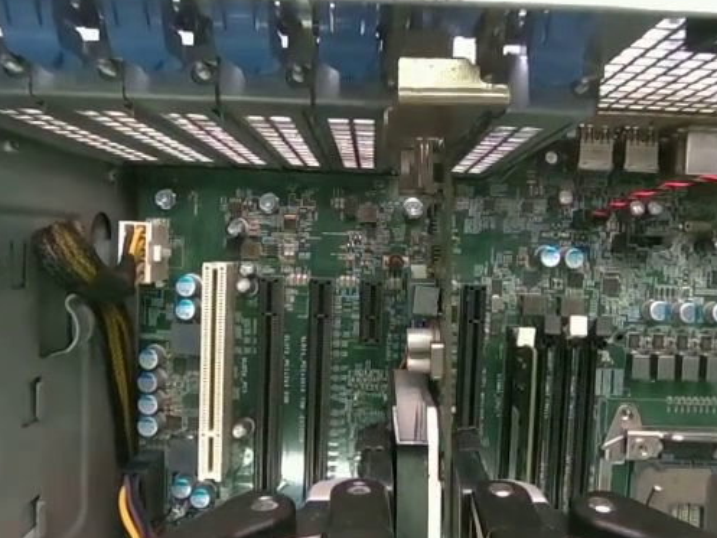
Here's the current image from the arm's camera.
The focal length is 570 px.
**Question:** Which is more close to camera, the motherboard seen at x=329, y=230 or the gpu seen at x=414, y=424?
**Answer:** I'd say the gpu.

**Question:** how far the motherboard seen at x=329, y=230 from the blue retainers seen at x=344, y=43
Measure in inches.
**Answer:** Around 4.9 inches.

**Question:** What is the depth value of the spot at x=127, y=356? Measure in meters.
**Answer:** The depth is 0.225 meters.

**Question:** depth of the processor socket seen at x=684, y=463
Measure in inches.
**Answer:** The processor socket seen at x=684, y=463 sits about 9.0 inches away.

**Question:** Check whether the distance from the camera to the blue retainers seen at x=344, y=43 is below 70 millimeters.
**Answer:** no

